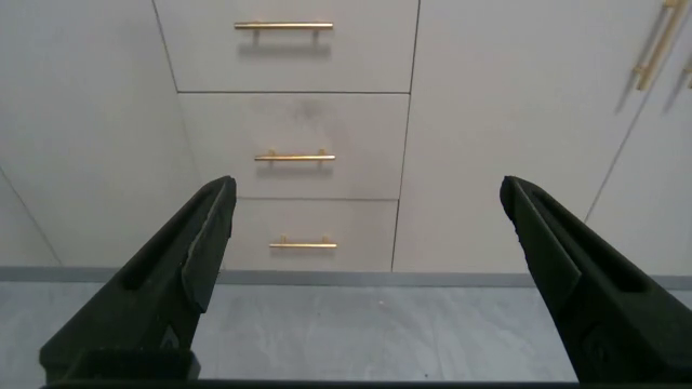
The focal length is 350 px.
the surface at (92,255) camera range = 89.1 cm.
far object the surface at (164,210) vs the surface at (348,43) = The surface at (164,210).
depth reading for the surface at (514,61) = 57.8 cm.
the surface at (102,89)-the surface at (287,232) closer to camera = The surface at (102,89).
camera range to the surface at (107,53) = 58.0 cm.
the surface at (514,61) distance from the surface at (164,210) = 75.7 cm.
